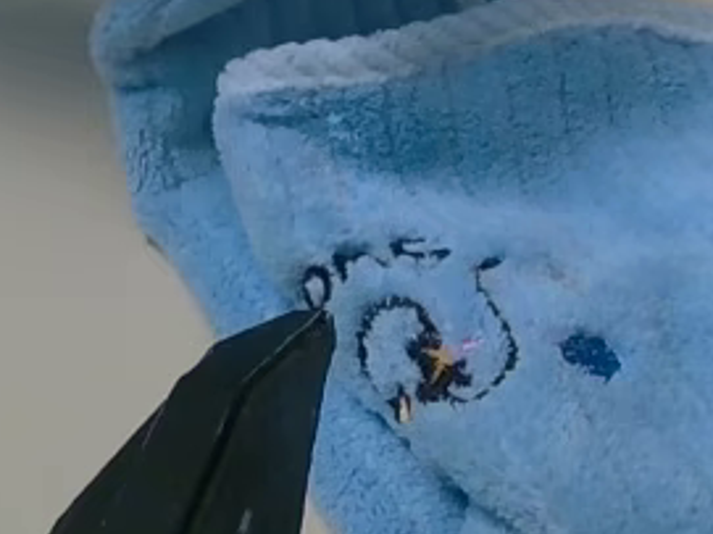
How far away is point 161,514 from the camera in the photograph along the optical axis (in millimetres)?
86

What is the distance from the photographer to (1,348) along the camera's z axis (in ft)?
0.762

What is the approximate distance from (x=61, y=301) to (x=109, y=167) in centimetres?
4.7

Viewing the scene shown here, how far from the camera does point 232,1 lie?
0.224m

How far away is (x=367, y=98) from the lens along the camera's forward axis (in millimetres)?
217

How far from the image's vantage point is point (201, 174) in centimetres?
24.3

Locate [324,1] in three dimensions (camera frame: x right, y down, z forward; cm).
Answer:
(-0.7, -6.1, 24.1)

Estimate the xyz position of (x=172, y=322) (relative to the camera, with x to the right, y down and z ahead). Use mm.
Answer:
(-40, 12, 235)

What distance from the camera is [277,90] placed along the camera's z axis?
21.4cm

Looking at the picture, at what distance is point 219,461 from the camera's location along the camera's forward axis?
9.2 cm

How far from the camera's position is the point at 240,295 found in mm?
224

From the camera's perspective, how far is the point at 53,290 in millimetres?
244

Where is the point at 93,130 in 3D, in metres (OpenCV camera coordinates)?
(-0.069, -0.036, 0.287)
